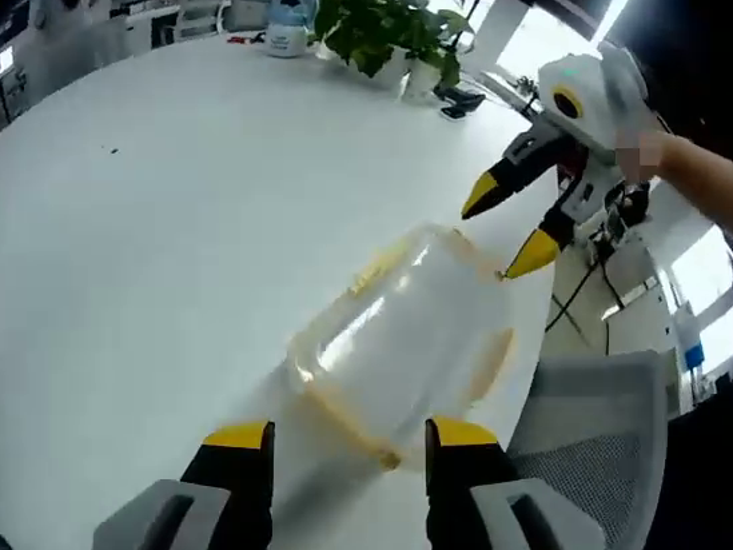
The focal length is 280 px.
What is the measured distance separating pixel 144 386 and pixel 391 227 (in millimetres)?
295

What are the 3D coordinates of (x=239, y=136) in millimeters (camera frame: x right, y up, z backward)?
(-172, 192, -328)

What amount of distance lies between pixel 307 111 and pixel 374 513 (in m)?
0.536

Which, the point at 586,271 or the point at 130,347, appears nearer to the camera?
the point at 130,347

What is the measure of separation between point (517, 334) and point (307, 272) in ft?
0.863

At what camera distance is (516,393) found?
0.268 metres

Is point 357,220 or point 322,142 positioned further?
point 322,142

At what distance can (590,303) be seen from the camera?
83.11 inches

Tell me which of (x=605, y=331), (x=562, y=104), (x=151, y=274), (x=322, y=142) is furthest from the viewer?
(x=605, y=331)

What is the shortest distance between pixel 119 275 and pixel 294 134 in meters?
0.298

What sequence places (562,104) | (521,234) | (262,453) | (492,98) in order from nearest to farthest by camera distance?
(262,453) < (562,104) < (521,234) < (492,98)

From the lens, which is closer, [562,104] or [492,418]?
[562,104]

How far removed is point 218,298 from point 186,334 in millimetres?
41

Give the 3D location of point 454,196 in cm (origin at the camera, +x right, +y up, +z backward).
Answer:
(13.7, 12.3, -41.7)

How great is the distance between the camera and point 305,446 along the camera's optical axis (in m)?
0.175

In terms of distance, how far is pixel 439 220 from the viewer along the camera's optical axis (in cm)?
36.8

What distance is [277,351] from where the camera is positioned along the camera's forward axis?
207 mm

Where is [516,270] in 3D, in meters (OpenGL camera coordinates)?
(0.119, 0.005, -0.204)

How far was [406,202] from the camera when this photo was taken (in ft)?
1.191

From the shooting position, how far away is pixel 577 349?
5.572 feet

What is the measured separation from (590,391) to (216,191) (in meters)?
0.475

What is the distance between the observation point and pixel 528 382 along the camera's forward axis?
283mm

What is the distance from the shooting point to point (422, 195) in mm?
385
